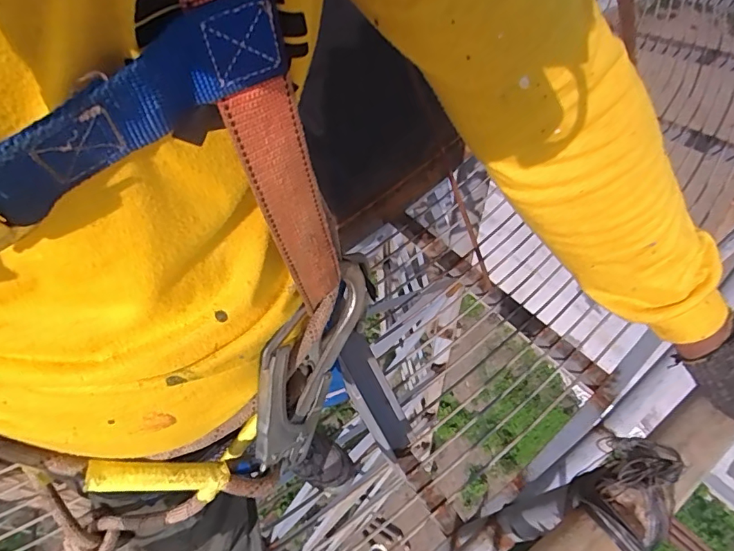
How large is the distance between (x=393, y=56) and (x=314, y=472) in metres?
1.377

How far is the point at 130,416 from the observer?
313 mm

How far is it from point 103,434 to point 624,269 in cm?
37.4

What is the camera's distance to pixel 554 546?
335mm

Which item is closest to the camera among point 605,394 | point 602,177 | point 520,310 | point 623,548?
point 602,177

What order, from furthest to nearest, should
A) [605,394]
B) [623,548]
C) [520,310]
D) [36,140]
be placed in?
[520,310], [605,394], [623,548], [36,140]

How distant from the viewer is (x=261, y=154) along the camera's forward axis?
0.852 ft

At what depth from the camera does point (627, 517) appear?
13.22 inches

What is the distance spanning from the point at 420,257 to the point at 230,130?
4.452 feet

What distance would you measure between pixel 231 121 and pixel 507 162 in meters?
0.169

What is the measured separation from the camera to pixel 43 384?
266 millimetres

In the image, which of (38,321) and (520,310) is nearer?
(38,321)

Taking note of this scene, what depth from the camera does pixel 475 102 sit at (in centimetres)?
26.6

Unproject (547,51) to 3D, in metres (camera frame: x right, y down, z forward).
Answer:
(0.093, -0.116, 0.241)

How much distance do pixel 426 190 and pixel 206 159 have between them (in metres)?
1.428

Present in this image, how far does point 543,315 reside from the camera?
1.416 m

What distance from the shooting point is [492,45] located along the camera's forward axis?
234 millimetres

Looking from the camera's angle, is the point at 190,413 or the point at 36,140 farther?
the point at 190,413

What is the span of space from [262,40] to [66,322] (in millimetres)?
180

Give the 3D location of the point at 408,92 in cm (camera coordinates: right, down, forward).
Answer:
(14.9, -64.7, 166.1)

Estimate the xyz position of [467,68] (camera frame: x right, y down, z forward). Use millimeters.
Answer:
(53, -109, 246)

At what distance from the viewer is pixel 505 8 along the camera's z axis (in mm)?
223
